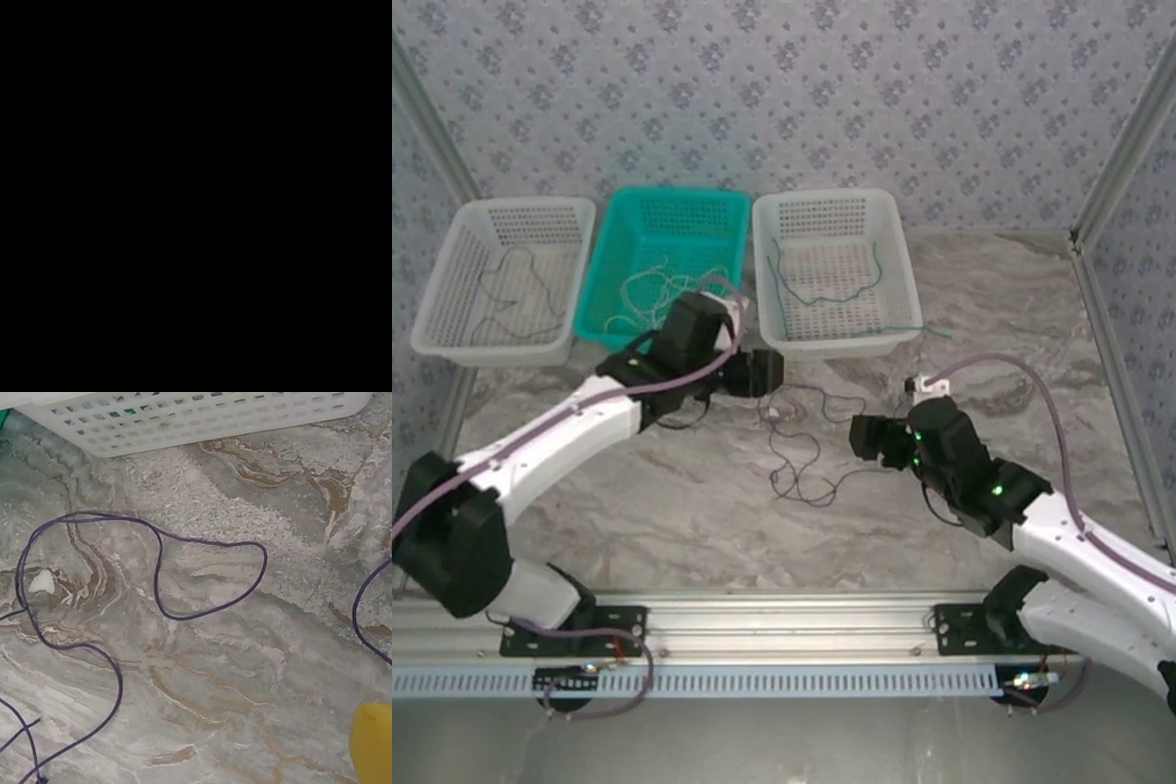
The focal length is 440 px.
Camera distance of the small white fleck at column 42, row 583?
29.9 cm
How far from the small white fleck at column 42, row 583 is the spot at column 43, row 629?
3.5 cm
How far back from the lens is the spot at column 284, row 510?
26.6 cm
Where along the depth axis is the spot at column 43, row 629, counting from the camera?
28.4 cm
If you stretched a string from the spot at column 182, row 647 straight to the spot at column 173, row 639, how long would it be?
0.7 cm
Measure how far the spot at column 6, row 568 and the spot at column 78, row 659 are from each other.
10.1 cm
